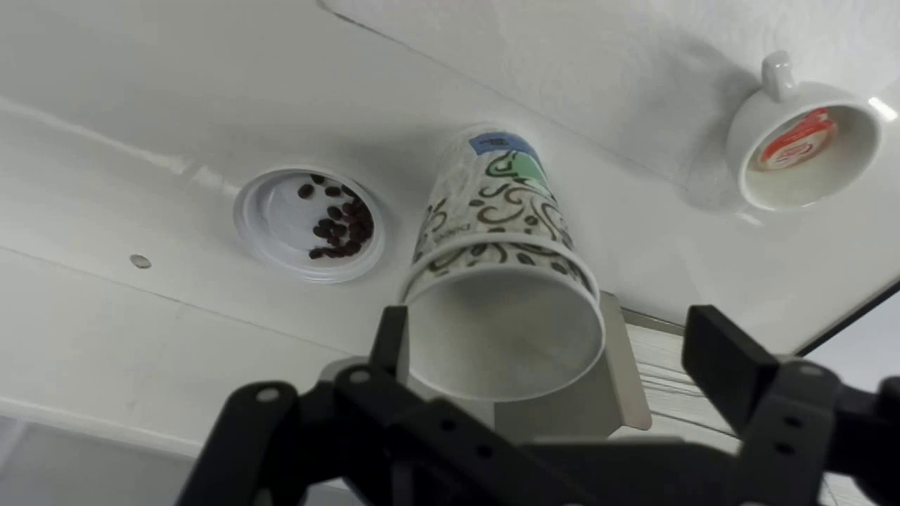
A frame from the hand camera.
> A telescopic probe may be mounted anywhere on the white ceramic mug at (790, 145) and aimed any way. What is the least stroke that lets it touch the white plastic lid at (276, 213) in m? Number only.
0.194
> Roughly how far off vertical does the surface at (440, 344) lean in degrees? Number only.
35
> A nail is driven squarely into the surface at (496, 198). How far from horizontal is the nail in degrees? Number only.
8
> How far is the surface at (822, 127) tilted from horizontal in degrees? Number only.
22
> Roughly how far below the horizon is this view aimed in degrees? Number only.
47
